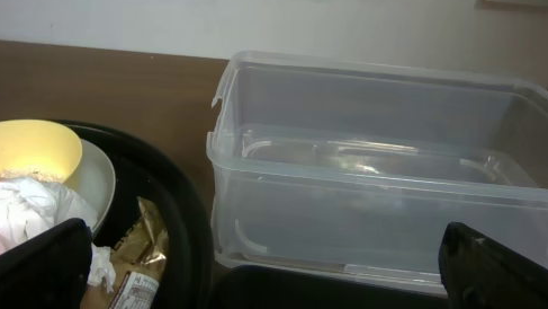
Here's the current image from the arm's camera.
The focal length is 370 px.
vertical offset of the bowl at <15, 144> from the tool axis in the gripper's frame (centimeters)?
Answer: 9.4cm down
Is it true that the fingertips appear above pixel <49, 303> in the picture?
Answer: Yes
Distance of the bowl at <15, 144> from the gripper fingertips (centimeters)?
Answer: Around 31.6cm
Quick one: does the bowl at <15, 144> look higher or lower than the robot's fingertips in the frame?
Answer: Higher
